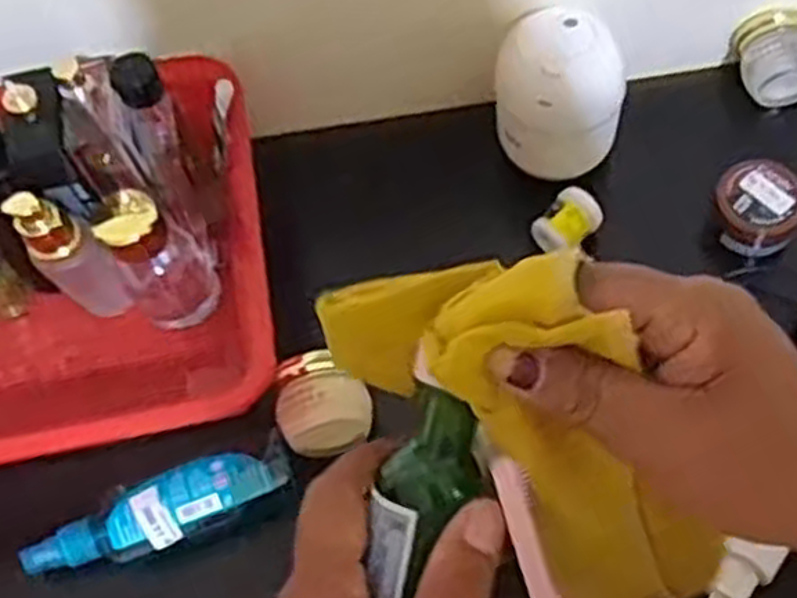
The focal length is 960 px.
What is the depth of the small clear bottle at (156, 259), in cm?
55.0
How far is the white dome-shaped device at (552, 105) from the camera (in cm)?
57.4
